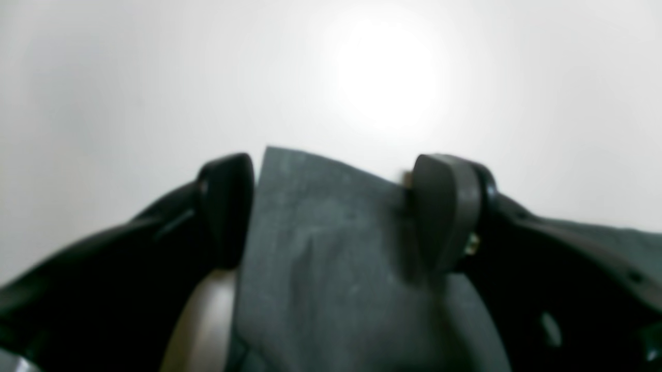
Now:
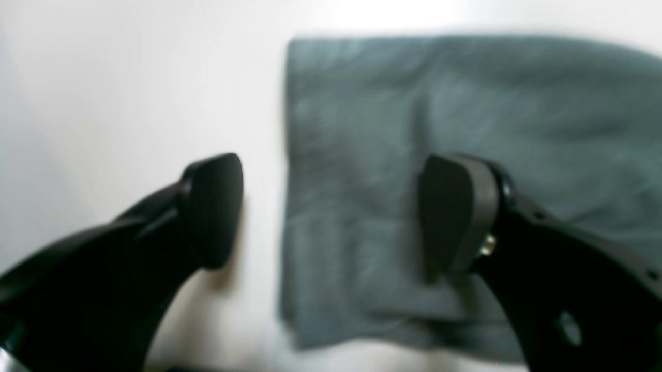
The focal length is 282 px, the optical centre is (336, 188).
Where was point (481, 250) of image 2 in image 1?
on the gripper
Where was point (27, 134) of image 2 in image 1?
out of view
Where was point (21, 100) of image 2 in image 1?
out of view
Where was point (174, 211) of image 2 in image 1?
on the gripper
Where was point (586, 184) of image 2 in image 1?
out of view
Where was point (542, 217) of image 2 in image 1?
on the gripper
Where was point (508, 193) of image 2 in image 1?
on the gripper
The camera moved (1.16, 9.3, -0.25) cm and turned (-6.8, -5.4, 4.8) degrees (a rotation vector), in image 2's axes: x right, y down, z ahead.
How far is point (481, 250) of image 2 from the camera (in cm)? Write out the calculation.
Match in image 1: it moves with the camera, so can't triangulate
Estimated depth ≈ 7.6 cm
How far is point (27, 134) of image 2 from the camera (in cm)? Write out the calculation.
Match in image 1: out of view, so can't triangulate
Estimated depth ≈ 15.4 cm
